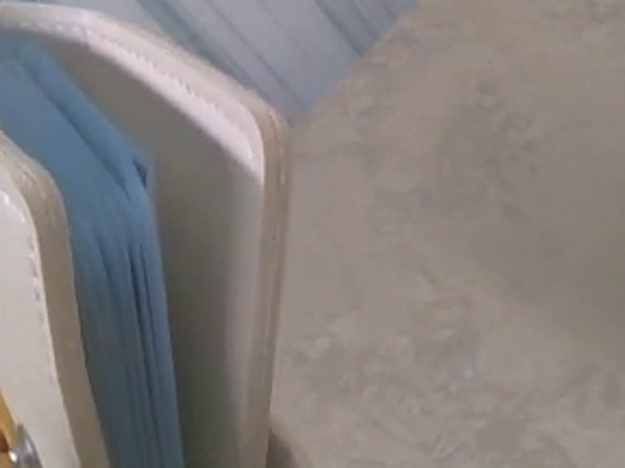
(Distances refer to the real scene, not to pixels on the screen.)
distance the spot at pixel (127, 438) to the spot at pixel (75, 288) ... 19 mm
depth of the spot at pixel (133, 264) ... 90 mm
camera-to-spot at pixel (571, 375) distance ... 425 mm
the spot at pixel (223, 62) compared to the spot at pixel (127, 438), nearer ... the spot at pixel (127, 438)
